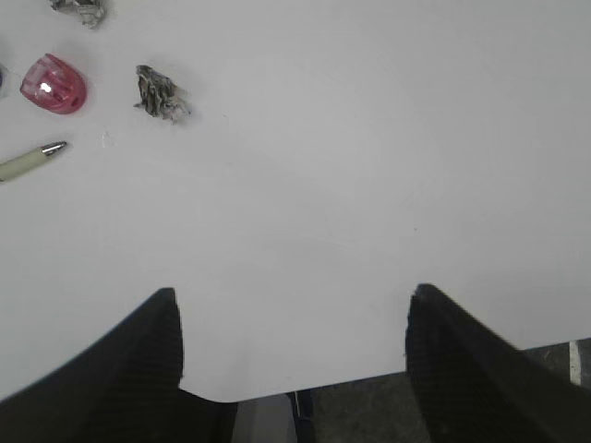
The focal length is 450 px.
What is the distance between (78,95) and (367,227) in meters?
0.239

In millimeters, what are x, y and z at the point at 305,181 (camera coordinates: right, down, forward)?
(6, -18, 352)

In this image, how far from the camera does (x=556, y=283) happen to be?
355mm

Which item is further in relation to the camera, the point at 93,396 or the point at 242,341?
the point at 242,341

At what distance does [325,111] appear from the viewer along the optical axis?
353 millimetres

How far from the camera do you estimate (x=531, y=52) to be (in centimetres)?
35.5

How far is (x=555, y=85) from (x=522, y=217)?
106mm

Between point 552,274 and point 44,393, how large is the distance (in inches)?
14.58

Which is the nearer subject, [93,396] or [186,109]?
[93,396]

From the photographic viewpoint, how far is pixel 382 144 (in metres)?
0.353

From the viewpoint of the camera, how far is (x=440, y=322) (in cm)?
9.7

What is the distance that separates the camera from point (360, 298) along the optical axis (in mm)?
353

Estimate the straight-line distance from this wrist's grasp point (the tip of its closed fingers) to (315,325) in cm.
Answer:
24.2

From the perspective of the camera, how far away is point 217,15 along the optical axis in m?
0.353

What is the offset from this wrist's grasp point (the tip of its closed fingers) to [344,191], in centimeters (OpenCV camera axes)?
(3.8, -3.5, 23.1)

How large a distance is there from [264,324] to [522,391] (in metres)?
0.293

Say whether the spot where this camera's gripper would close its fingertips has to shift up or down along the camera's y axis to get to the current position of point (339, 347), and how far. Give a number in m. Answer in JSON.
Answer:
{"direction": "down", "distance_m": 0.086}

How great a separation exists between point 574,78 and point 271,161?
244 mm

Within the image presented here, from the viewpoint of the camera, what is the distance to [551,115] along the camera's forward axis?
1.163 ft

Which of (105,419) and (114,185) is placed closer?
(105,419)

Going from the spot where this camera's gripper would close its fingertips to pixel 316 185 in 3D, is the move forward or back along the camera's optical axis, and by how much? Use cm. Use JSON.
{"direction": "forward", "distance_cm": 23.1}

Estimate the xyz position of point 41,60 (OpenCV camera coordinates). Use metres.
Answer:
(-0.188, -0.106, 0.336)

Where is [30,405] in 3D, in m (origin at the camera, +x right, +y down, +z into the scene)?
(-0.040, 0.030, 0.069)

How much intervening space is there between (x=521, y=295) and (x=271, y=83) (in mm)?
254

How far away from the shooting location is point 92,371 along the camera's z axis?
3.10 inches
